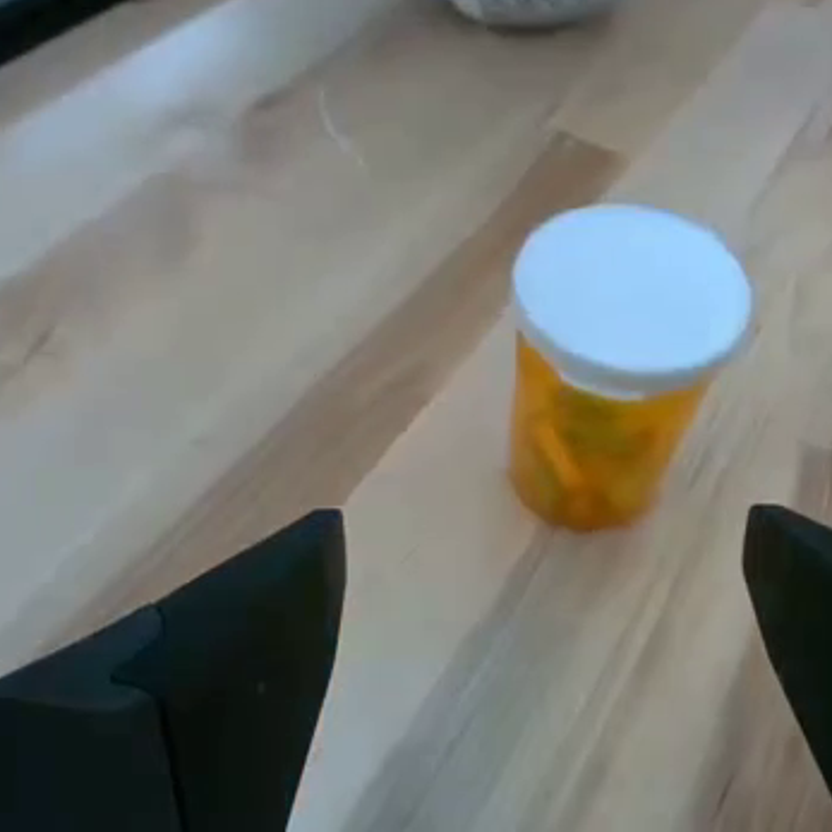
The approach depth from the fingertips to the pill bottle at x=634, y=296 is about 5.8 cm.
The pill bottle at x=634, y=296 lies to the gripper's right.
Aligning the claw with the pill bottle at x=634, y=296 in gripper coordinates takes 2.0 cm right and 2.3 cm up.
